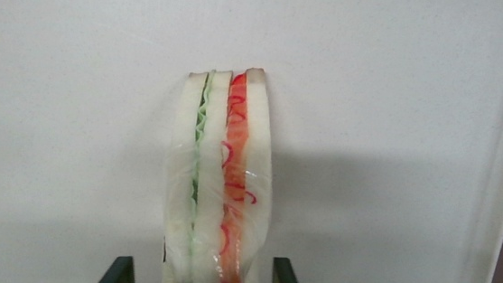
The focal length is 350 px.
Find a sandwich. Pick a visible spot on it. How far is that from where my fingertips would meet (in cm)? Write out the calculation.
Where the fingertips would meet: pixel (204, 270), depth ≈ 16.3 cm
Sandwich: pixel (218, 218), depth ≈ 15.5 cm
Ahead = object depth − fingertip depth = 15.5 − 16.3 = -0.8 cm
Right of the fingertips ≈ 0.6 cm
Down from the fingertips ≈ -2.6 cm
Distance = √(ahead² + right² + down²) = √((-0.8)² + 0.6² + (-2.6)²) = 2.8 cm
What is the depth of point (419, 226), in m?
0.232
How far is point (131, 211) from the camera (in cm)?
23.0
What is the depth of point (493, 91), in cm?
21.4
